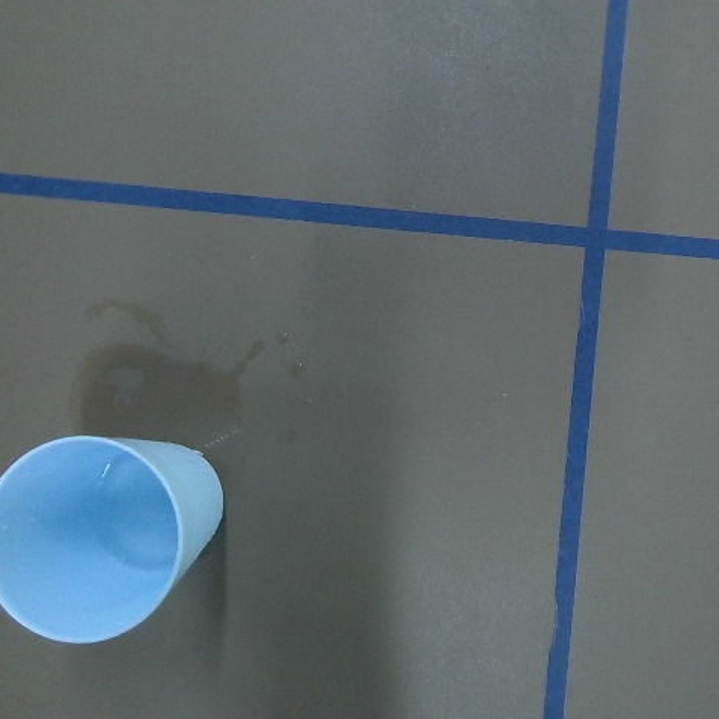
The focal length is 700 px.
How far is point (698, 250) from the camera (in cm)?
34.8
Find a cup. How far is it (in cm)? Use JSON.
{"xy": [94, 522], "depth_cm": 32.4}
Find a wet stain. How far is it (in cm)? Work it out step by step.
Pixel: (137, 312)
Edges: (97, 304), (166, 331)
Apparent size = sqrt((166 - 97)**2 + (331 - 304)**2) = 74 px
True size ~ 3.6 cm
Distance = focal length * true size / apparent size = 700 * 3.6 / 74 = 34.1 cm
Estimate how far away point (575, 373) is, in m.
0.347
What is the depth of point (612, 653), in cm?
34.5
